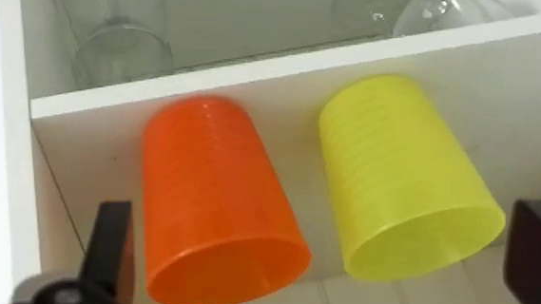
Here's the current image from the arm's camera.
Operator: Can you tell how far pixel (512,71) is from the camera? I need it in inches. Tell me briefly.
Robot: The range from the camera to pixel (512,71) is 15.6 inches.
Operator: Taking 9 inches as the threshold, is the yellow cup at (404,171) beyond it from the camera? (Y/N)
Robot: Y.
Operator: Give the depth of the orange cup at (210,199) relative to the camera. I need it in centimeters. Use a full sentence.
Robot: The camera is separated from the orange cup at (210,199) by 30.8 centimeters.
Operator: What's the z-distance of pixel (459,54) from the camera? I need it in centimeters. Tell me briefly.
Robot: The distance from the camera to pixel (459,54) is 37.1 centimeters.
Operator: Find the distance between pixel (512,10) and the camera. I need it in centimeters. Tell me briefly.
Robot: The camera is separated from pixel (512,10) by 57.2 centimeters.
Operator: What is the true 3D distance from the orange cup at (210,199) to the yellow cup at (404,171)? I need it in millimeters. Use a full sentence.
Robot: The estimated distance from the yellow cup at (404,171) to the orange cup at (210,199) is 93 millimeters.
